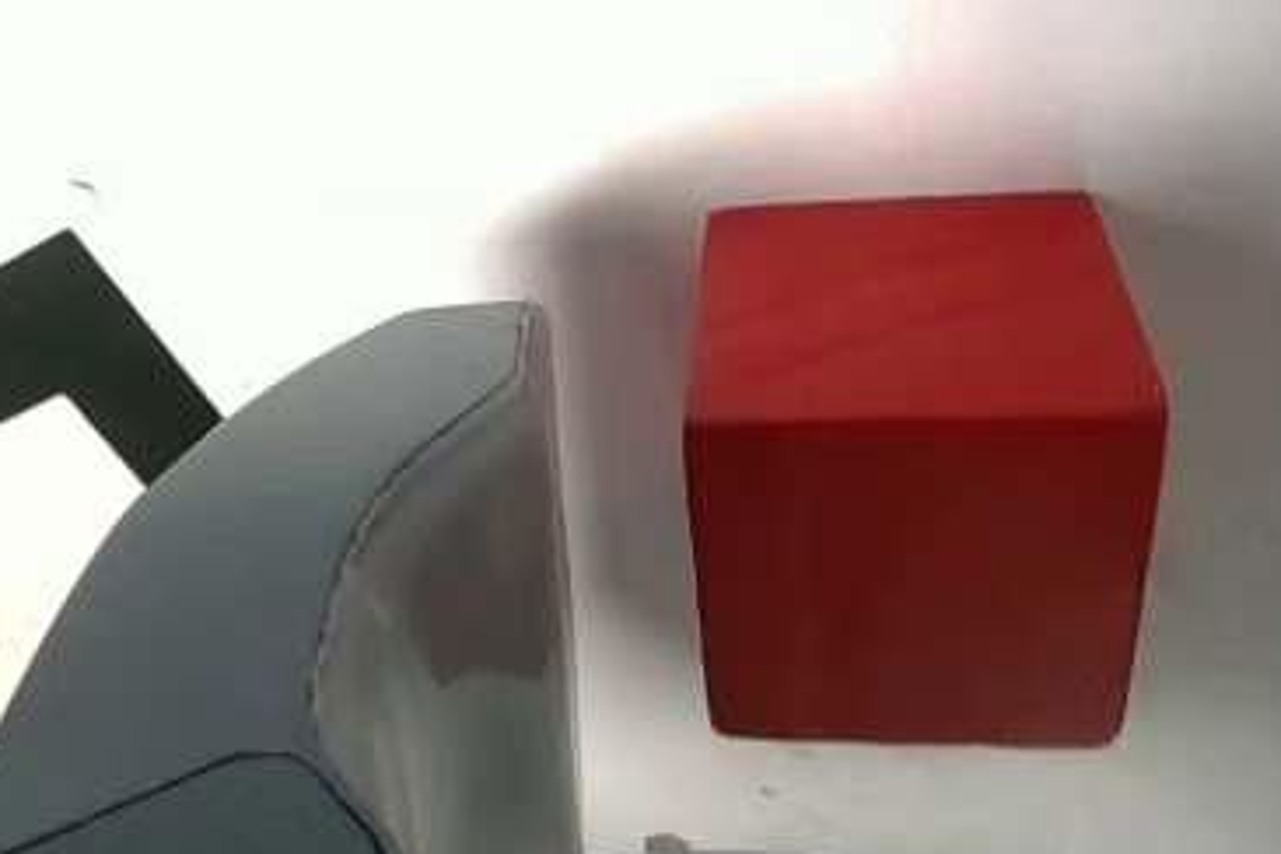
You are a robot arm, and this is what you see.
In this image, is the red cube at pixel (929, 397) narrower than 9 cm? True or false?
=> true
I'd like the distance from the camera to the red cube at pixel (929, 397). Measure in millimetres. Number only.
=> 117
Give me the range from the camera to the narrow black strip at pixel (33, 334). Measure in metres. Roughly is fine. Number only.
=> 0.18
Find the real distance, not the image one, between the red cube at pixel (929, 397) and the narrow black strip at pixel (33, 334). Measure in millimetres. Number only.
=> 115
